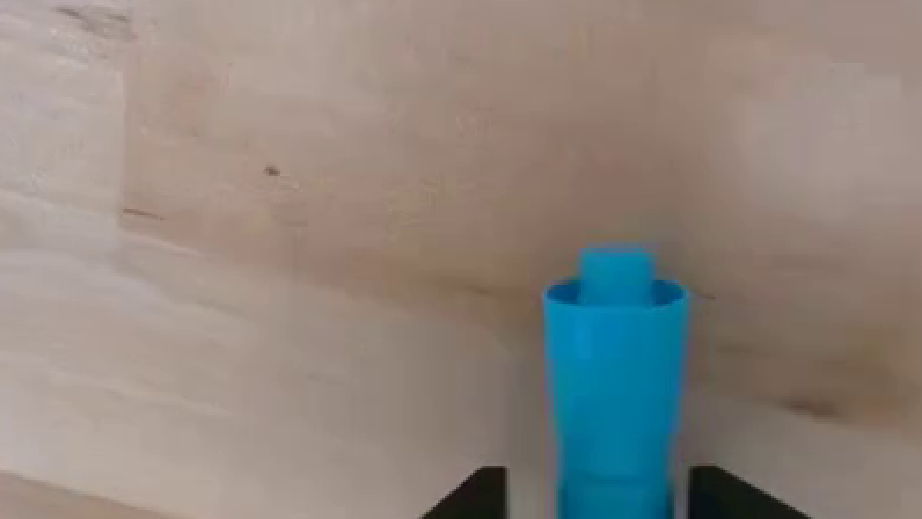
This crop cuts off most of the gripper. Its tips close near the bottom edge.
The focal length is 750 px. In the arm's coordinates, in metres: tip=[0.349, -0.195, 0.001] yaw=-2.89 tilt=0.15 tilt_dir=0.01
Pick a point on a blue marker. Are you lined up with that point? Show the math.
Blue marker: pixel (610, 452)
Going straight down, the gripper lands at: (605, 505)
Error right in the picture ~ 0.001 m
Error up in the picture ~ 0.011 m
Picture right, in the arm's axes = (cos(yaw), sin(yaw)) = (cos(-2.89), sin(-2.89)) = (-0.969, -0.249)
Picture up, in the arm's axes = (-sin(yaw), cos(yaw)) = (0.249, -0.969)
Move = error right * picture right + error up * picture up = 0.001 * (-0.969, -0.249) + 0.011 * (0.249, -0.969) = (0.002, -0.011) m
Target = tip + move = (0.349, -0.195) + (0.002, -0.011) = (0.351, -0.206) m
Distance to move = sqrt(0.002**2 + (-0.011)**2) = 0.011 m
Lined up (within 0.02 m)? 0.011 < 0.02, so yes
